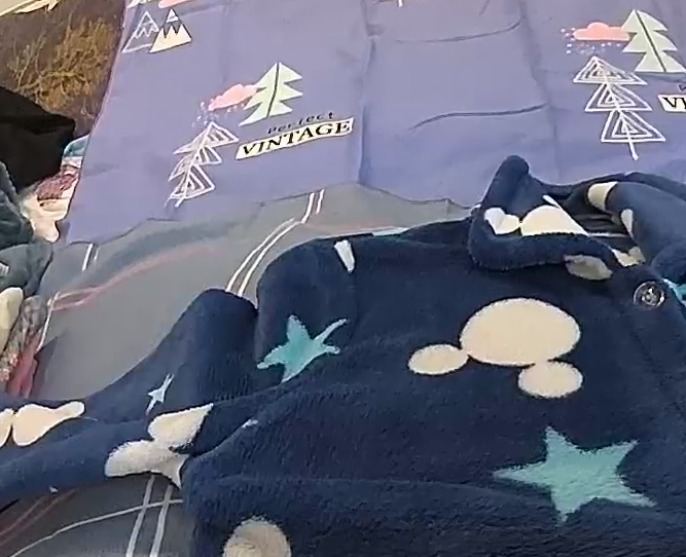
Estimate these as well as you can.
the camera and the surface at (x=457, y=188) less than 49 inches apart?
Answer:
Yes
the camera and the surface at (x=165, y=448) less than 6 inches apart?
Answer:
No
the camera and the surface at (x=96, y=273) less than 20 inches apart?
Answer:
No
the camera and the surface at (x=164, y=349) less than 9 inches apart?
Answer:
No
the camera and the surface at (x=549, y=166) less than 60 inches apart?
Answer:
Yes
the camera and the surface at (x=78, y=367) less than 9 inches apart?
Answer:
No
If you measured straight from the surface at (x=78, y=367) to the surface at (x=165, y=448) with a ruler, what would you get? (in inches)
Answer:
Approx. 13.3 inches
